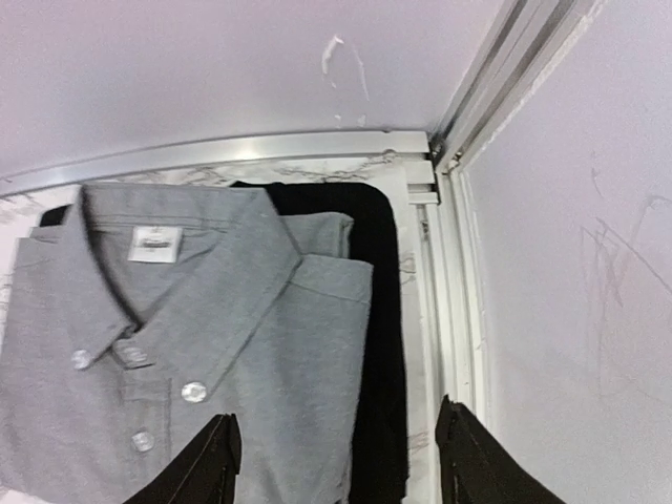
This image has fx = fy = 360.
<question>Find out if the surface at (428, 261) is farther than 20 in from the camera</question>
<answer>nope</answer>
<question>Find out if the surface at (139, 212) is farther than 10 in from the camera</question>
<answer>nope</answer>
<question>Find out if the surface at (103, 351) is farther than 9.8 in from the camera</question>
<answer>nope</answer>
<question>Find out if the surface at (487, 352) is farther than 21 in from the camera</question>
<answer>nope</answer>
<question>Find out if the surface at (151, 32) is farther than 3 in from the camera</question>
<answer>yep</answer>
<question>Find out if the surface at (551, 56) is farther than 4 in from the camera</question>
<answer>yep</answer>
